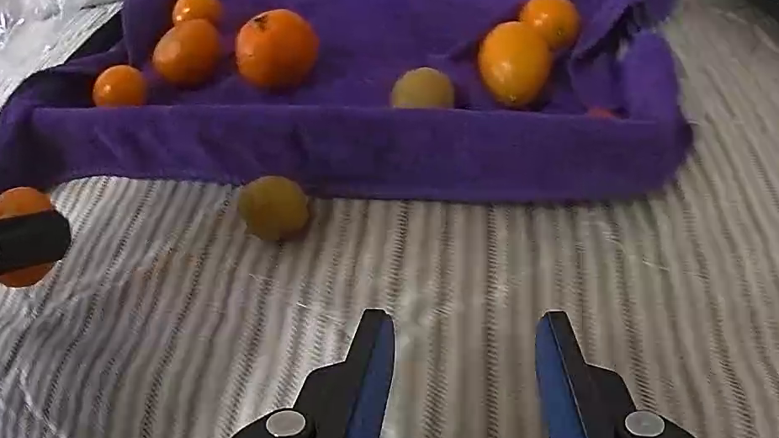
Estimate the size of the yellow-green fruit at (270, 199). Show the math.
Physical span ≈ 2.5 cm
Edges: (259, 178), (289, 237)
Apparent span = √((289 - 259)² + (237 - 178)²) = 66 px
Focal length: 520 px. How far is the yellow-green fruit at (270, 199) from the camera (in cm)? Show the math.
Depth = focal length · physical span / apparent span = 520 · 2.5 / 66 = 19.7 cm
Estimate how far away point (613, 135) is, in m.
0.176
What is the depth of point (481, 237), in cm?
19.0
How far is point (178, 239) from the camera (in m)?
0.191
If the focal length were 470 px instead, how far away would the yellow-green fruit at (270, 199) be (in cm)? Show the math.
Depth = focal length · physical span / apparent span = 470 · 2.5 / 66 = 17.8 cm
